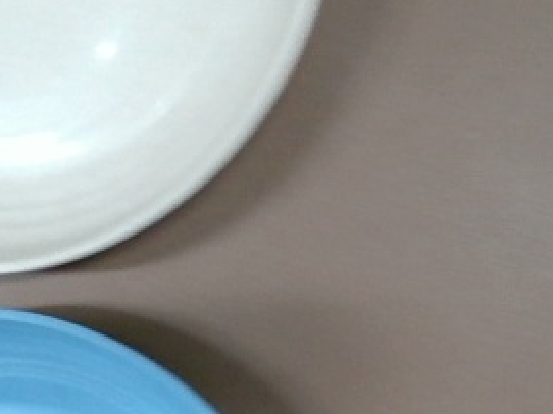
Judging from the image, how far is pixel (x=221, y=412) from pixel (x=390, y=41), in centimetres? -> The distance separating pixel (x=221, y=412) and pixel (x=390, y=41) is roughly 12.0 centimetres.
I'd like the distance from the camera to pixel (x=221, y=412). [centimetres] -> The range from the camera to pixel (x=221, y=412) is 23.3 centimetres.
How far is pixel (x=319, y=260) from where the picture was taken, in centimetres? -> The estimated depth of pixel (x=319, y=260) from the camera is 23.3 centimetres.
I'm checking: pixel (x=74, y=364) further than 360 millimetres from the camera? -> No
